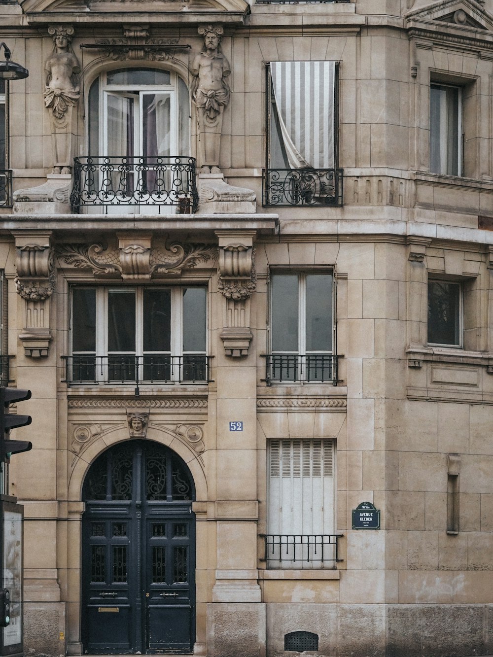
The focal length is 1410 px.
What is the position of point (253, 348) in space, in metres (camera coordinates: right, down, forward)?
(0.13, 0.38, 26.81)

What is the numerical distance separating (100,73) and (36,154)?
205 cm

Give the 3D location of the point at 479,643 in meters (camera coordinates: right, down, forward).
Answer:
(4.38, 5.93, 26.48)

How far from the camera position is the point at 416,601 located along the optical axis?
2634 centimetres

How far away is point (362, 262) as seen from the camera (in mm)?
26906

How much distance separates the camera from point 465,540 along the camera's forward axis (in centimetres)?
2694

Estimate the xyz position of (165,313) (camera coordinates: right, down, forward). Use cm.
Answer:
(-157, -29, 2731)

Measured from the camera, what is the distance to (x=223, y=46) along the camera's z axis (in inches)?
1071

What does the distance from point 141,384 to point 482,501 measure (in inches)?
274

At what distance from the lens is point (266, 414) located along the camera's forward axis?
2677 centimetres

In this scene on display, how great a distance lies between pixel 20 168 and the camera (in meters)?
27.2

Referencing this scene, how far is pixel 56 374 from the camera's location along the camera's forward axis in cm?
2675

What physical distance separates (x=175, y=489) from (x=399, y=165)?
7.59 m

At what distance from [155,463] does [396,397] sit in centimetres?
479

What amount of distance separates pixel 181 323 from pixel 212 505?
3556 millimetres

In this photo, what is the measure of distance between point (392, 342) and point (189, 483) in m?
4.74

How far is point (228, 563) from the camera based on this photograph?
86.1ft

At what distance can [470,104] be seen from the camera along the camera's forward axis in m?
28.3
